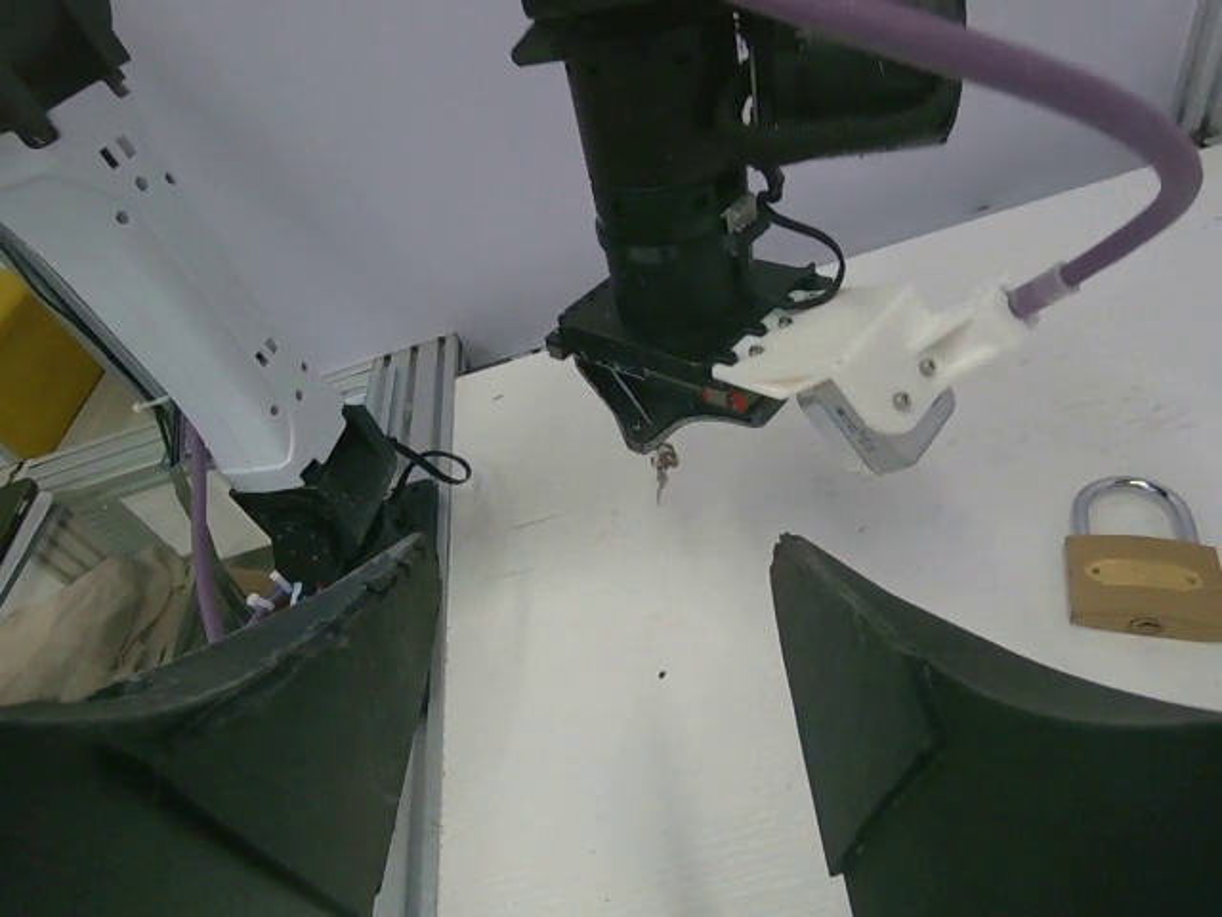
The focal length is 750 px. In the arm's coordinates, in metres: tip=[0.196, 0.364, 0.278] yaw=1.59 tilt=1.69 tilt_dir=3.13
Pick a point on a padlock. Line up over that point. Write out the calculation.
Padlock: at (1148, 587)
Where the gripper would land: below the picture
Error right in the picture ≈ 0.209 m
Error up in the picture ≈ 0.129 m
Picture right, in the arm's axes = (cos(yaw), sin(yaw)) = (cos(1.59), sin(1.59)) = (-0.019, 1.000)
Picture up, in the arm's axes = (-sin(yaw), cos(yaw)) = (-1.000, -0.019)
Move = error right × picture right + error up × picture up = 0.209 × (-0.019, 1.000) + 0.129 × (-1.000, -0.019) = (-0.133, 0.207) m
Target = tip + move = (0.196, 0.364) + (-0.133, 0.207) = (0.063, 0.571) m
Length of the move = √((-0.133)² + 0.207²) = 0.246 m
Already lined up (within 0.02 m)? 0.246 ≥ 0.02, so no
